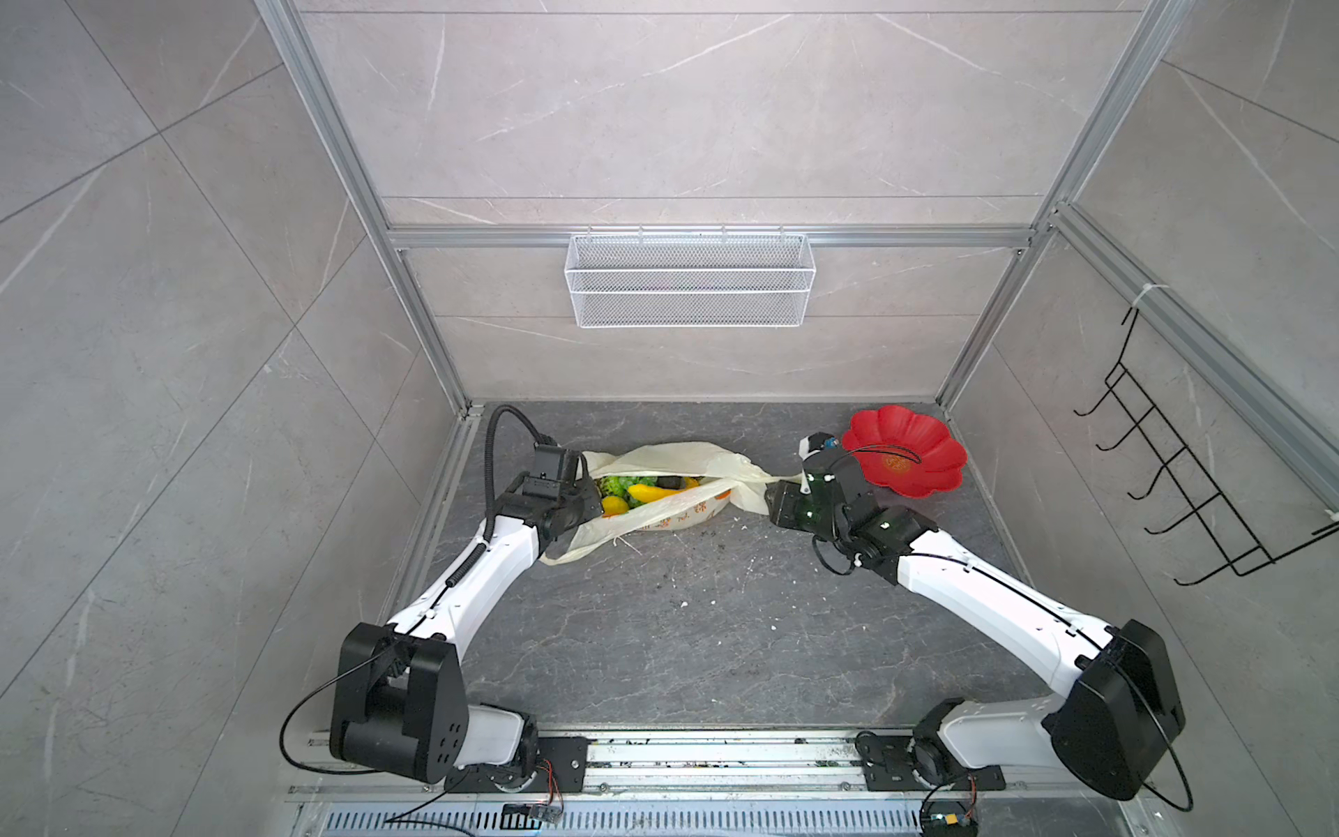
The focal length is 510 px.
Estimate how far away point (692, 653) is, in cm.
85.9
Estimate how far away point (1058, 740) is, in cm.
45.5
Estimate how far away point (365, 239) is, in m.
0.906
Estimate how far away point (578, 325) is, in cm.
96.0
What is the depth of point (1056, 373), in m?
0.932
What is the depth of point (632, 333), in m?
1.132
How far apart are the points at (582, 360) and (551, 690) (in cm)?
68.8
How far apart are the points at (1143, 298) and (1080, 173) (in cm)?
27.7
